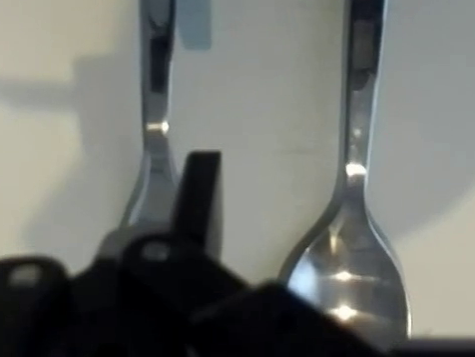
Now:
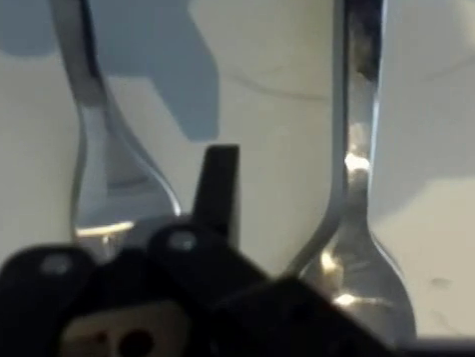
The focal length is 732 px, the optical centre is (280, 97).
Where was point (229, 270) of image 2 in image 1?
on the gripper
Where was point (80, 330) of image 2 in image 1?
on the gripper
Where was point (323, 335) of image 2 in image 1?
on the gripper
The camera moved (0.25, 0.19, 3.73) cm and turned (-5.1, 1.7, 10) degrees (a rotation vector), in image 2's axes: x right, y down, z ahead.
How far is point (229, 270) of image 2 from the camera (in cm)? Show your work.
Same point in image 1: it moves with the camera, so can't triangulate
Depth by eye ≈ 10.9 cm
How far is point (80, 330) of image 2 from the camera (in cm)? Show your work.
Same point in image 1: it moves with the camera, so can't triangulate
Depth by eye ≈ 10.4 cm
